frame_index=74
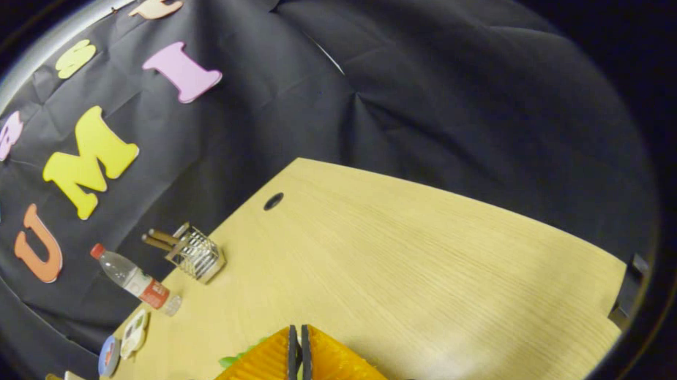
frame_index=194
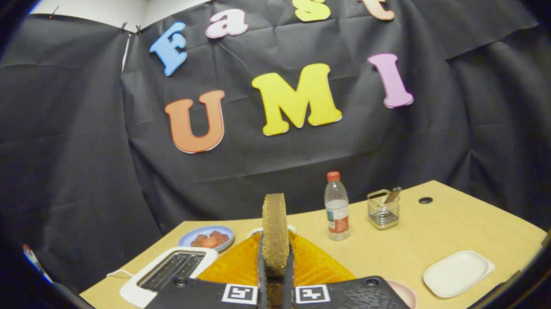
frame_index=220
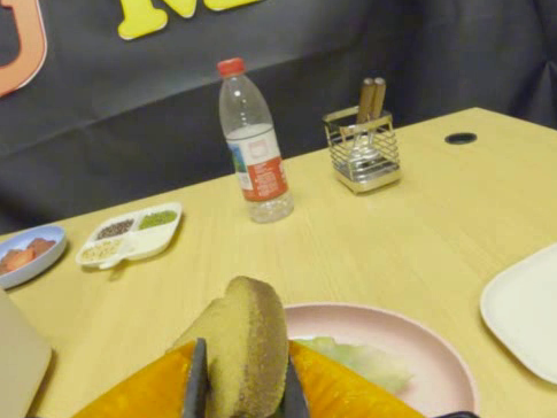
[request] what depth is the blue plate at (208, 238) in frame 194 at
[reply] Roughly 61.3 cm.
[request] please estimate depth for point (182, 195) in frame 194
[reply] I'd say 89.5 cm.
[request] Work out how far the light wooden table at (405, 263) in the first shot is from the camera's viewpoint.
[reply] Its depth is about 20.2 cm.
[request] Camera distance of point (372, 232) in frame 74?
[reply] That's 26.5 cm.
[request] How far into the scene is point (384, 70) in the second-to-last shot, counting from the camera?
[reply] Point (384, 70) in the second-to-last shot sits about 77.6 cm away.
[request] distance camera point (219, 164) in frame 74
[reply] It's about 69.7 cm away.
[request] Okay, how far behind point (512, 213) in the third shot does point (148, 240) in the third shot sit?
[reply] About 15.5 cm.
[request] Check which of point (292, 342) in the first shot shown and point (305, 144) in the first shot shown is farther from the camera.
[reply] Point (305, 144) in the first shot shown is deeper.
